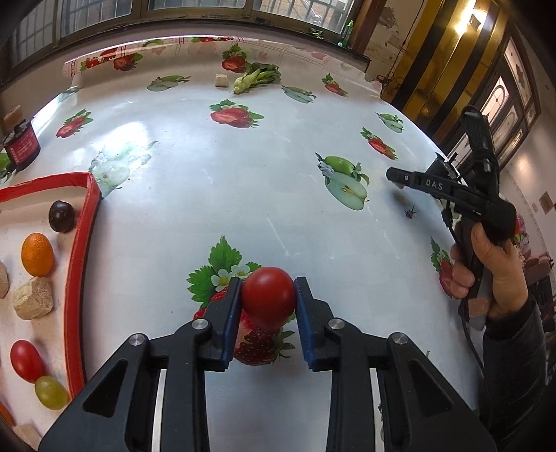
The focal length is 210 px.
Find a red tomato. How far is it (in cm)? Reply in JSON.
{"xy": [269, 289], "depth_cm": 10.4}
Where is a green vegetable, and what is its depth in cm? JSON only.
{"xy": [259, 74], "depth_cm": 34.3}
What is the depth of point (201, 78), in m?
0.34
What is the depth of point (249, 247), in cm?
16.5
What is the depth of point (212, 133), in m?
0.23
